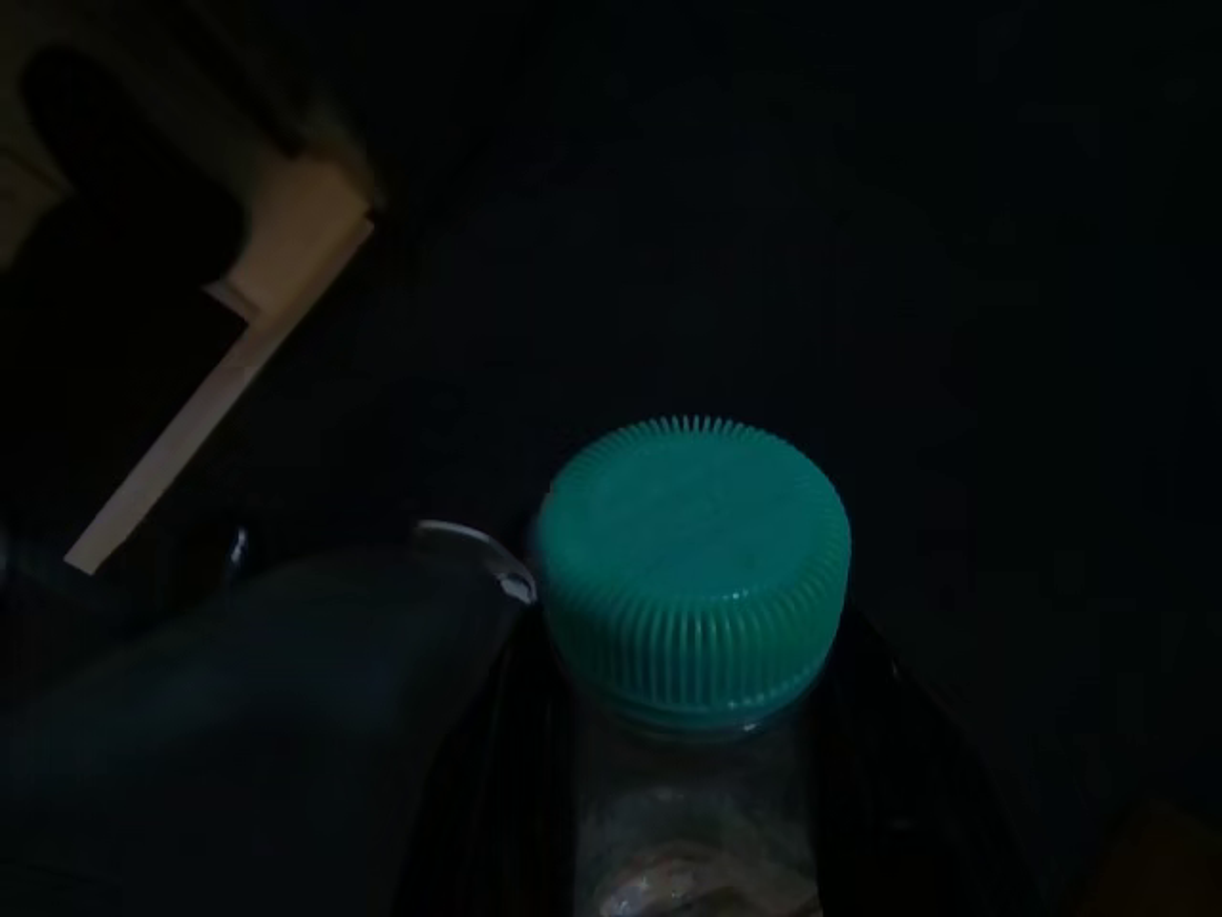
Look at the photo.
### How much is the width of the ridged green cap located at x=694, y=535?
It's about 2.8 cm across.

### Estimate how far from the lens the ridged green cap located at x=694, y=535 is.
Depth: 7.0 cm.

